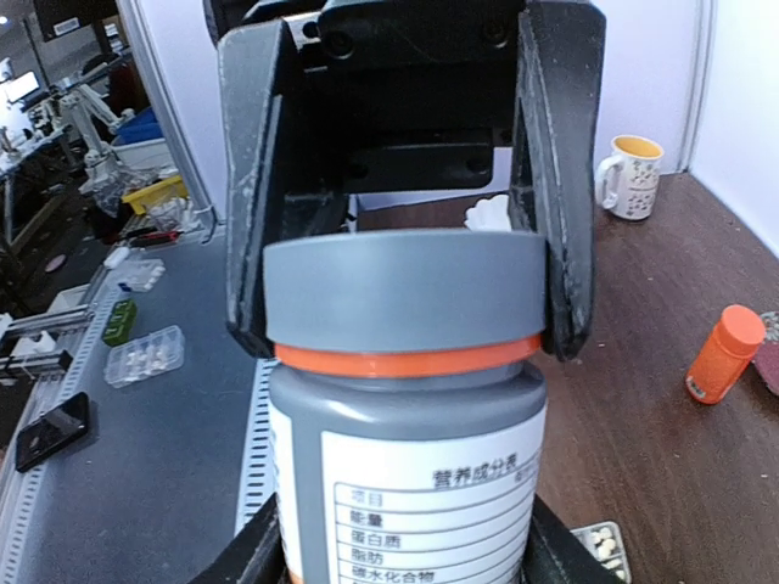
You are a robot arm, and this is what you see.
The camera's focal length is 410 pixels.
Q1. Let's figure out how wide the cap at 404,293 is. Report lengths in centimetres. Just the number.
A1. 1.5

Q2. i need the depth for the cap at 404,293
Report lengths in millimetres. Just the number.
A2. 53

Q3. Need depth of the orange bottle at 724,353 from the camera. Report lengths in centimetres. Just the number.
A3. 30.9

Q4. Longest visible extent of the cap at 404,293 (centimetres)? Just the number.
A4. 4.4

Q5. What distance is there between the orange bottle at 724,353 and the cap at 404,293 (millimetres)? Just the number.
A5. 412

